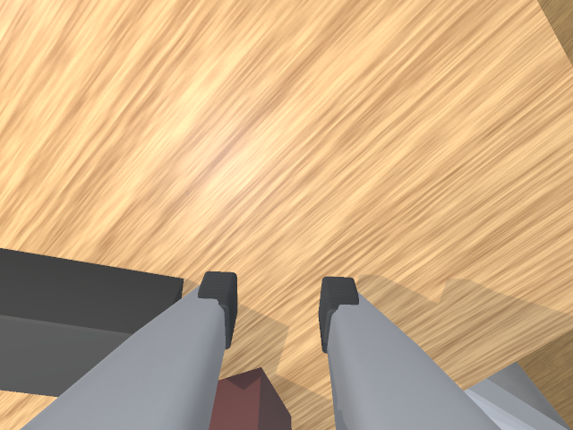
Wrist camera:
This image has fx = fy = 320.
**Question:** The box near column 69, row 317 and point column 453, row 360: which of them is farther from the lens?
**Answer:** point column 453, row 360

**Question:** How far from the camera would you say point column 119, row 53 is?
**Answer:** 11.0 cm

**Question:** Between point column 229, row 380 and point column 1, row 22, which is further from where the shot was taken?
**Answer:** point column 229, row 380

